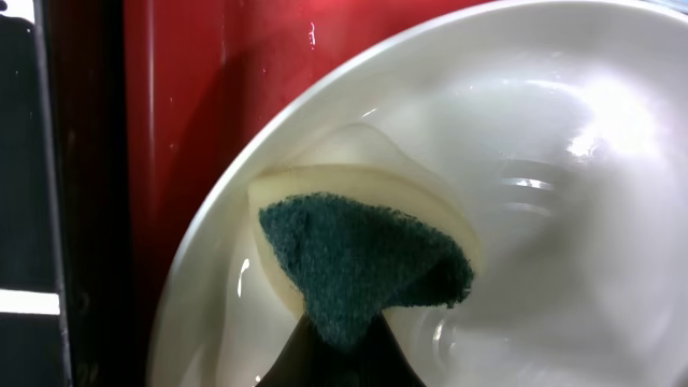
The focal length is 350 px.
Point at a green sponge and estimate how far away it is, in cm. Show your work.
Pixel: (367, 259)
Opposite edges: (295, 284), (426, 225)
Span in pixels = sqrt((426 - 295)^2 + (284 - 225)^2) = 144 px
Physical span ≈ 3.9 cm
Depth = focal length * physical span / span in pixels = 350 * 3.9 / 144 = 9.5 cm
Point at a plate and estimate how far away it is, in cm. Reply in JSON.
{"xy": [527, 116], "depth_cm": 10.4}
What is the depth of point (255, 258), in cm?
9.8
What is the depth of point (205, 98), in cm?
9.0
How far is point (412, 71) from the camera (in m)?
0.09
